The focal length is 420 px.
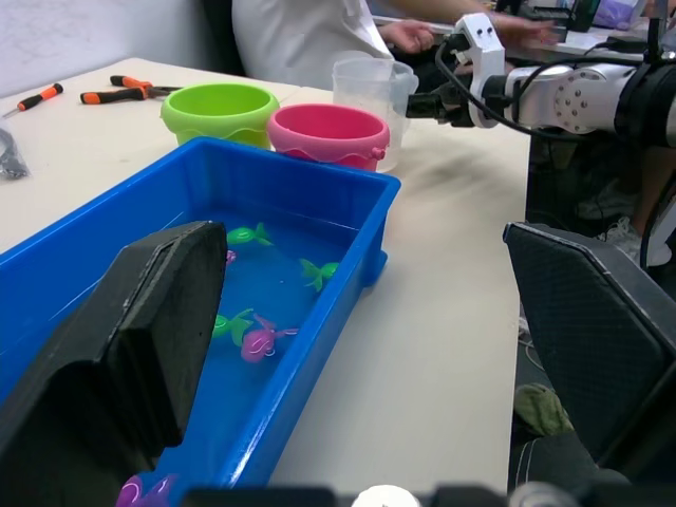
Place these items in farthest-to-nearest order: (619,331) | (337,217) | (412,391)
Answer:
(337,217)
(412,391)
(619,331)

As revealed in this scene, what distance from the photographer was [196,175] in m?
0.366

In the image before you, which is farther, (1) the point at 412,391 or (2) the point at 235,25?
(2) the point at 235,25

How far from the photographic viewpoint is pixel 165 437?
68 millimetres

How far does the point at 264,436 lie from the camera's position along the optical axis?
0.166 metres

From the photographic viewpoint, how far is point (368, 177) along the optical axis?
0.324 m

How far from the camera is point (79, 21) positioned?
70.7cm

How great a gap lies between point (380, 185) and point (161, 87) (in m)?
0.528

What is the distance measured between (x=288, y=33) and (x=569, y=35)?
80.4 cm

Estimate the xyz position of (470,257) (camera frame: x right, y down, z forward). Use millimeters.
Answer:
(122, 4, 370)

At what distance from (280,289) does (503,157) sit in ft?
1.167

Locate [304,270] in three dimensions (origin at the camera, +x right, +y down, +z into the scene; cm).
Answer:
(-2.4, 1.5, 33.1)

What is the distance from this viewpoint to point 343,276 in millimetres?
230

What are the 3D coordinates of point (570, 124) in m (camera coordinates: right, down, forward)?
(0.220, -0.119, 0.378)

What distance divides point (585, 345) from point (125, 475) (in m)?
0.078

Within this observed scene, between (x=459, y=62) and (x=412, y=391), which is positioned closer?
(x=412, y=391)

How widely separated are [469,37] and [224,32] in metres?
0.741

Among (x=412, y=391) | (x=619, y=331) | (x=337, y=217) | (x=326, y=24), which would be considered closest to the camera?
(x=619, y=331)

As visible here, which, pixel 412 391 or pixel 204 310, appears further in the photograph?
pixel 412 391

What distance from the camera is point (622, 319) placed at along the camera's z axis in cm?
6.1

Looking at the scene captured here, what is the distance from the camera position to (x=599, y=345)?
0.217 ft

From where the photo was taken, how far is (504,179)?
1.555ft

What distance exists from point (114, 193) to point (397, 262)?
22.7cm
